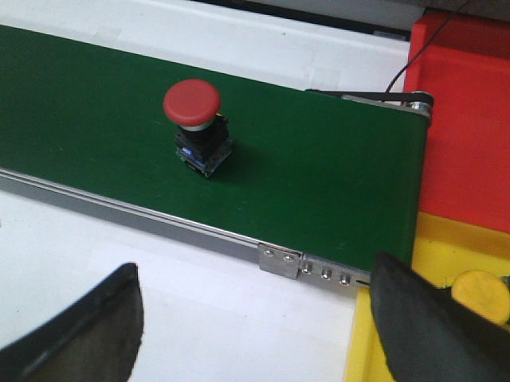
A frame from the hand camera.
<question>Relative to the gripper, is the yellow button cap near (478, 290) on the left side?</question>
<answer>no</answer>
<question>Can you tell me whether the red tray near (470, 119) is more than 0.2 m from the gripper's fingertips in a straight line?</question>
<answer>yes</answer>
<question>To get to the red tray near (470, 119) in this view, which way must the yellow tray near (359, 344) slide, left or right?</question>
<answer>right</answer>
